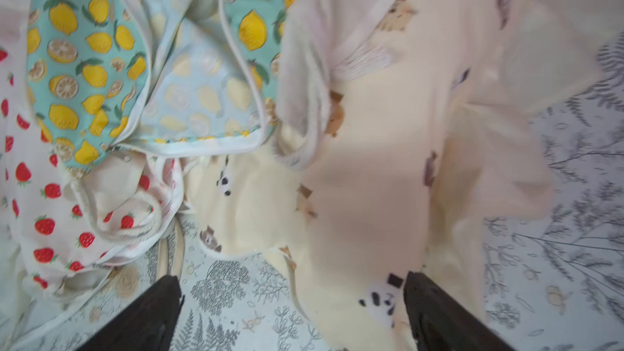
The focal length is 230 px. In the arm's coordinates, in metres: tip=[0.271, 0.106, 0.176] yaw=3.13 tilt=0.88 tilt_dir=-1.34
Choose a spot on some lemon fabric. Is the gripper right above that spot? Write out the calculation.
Lemon fabric: pixel (85, 46)
Going straight down, the gripper lands at: (322, 278)
Gap right in the image ≈ -0.217 m
Gap up in the image ≈ 0.191 m
Image right, in the arm's axes = (cos(yaw), sin(yaw)) = (cos(3.13), sin(3.13)) = (-1.000, 0.012)
Image up, in the arm's axes = (-sin(yaw), cos(yaw)) = (-0.012, -1.000)
Move = gap right * image right + gap up * image up = -0.217 * (-1.000, 0.012) + 0.191 * (-0.012, -1.000) = (0.215, -0.194) m
Goal = tip + move = (0.271, 0.106) + (0.215, -0.194) = (0.486, -0.088) m
Distance to move = sqrt(0.215^2 + (-0.194)^2) = 0.290 m
Lined up (within 0.02 m)? 0.290 >= 0.02, so no
